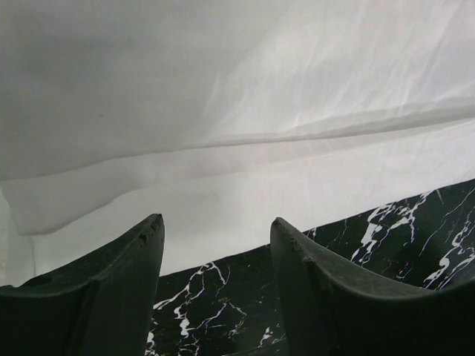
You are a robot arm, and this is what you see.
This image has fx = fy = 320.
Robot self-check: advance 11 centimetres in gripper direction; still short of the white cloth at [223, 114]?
no

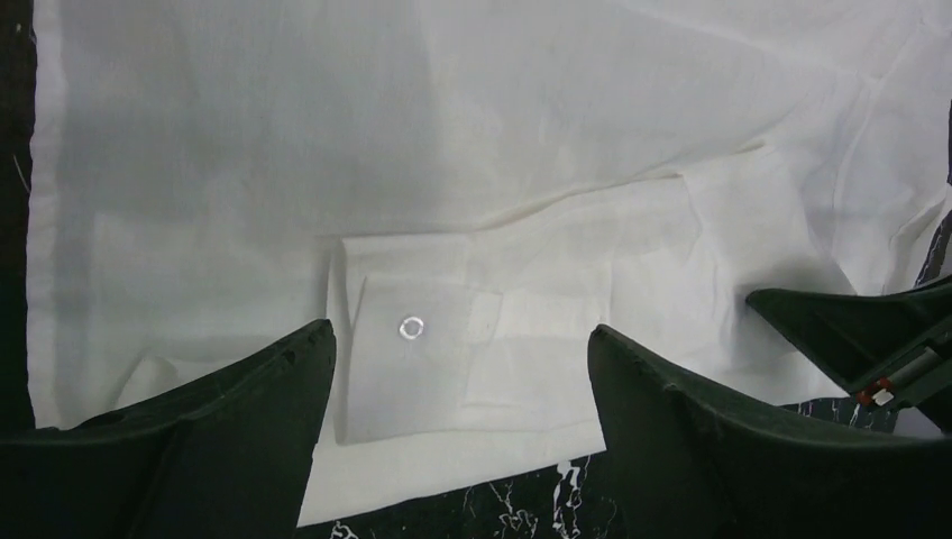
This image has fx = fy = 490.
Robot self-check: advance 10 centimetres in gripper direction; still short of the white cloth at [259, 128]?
no

